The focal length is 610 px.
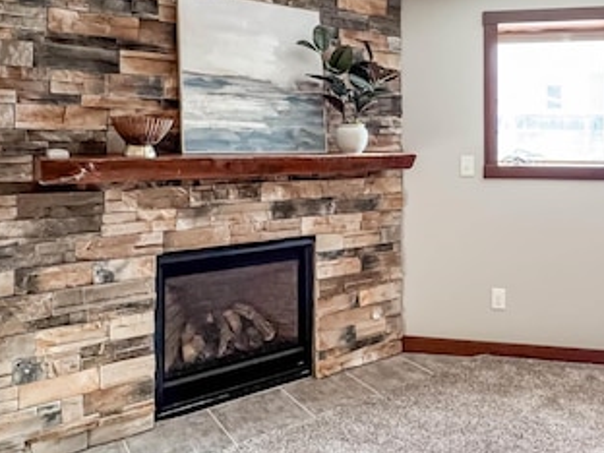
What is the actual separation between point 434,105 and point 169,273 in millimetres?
1843

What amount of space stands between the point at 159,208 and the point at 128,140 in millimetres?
423

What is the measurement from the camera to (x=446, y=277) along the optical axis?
3.78 m

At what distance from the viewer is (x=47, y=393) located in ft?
8.71

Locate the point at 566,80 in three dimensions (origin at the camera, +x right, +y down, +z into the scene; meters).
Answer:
(1.62, -0.89, 3.59)

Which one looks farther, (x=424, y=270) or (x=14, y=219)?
(x=424, y=270)

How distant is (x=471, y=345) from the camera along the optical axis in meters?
3.79

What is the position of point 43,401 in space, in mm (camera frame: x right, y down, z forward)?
(-1036, 688, 2649)

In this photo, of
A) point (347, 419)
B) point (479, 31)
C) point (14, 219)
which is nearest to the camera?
point (14, 219)

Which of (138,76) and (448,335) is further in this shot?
(448,335)

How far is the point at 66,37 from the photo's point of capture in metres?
2.50

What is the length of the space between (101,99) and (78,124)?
0.49ft

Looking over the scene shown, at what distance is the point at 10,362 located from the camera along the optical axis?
2.55m

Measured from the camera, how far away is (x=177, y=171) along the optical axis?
2.61 m

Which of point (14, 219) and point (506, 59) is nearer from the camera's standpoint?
point (14, 219)

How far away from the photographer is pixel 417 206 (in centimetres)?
377

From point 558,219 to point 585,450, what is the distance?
1.38 meters

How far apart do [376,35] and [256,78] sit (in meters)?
0.91

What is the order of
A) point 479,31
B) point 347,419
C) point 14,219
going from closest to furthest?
1. point 14,219
2. point 347,419
3. point 479,31

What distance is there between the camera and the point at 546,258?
11.9 ft

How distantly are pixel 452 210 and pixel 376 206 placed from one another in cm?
48

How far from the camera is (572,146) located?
3.65 m

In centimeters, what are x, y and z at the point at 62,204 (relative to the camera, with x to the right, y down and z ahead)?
(-97, -10, 257)
